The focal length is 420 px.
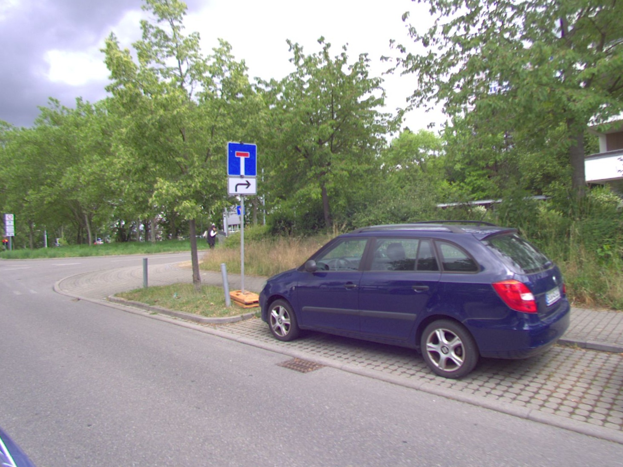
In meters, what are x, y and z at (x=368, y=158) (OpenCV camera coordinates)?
(1.74, -2.21, 12.66)

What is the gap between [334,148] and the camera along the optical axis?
46.3 feet

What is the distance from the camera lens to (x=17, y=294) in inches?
516

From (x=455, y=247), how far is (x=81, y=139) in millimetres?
40524

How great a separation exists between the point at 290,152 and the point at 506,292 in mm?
8157

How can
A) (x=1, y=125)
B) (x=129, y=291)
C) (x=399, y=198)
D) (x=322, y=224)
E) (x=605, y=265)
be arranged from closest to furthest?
(x=605, y=265) → (x=129, y=291) → (x=399, y=198) → (x=322, y=224) → (x=1, y=125)

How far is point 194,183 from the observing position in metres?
8.70

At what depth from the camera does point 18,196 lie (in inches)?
1711

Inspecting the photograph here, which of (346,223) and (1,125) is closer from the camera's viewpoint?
(346,223)

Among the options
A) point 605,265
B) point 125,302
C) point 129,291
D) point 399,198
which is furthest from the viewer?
point 399,198

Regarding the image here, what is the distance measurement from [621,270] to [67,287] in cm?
1450

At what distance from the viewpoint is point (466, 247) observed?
418 cm

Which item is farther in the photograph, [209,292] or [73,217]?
[73,217]

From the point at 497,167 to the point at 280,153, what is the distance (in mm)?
53382

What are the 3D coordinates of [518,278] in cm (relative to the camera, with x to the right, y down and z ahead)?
(189, 40, 379)

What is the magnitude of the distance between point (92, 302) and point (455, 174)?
49.2 meters

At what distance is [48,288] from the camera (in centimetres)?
1454

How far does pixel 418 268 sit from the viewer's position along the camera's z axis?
5264mm

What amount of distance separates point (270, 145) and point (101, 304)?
603 cm

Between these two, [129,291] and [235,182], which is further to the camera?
[129,291]

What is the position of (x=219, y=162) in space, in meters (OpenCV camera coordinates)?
(-1.87, -1.41, 8.75)

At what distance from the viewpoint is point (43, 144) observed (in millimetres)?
38596

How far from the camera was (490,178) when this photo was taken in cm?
5473
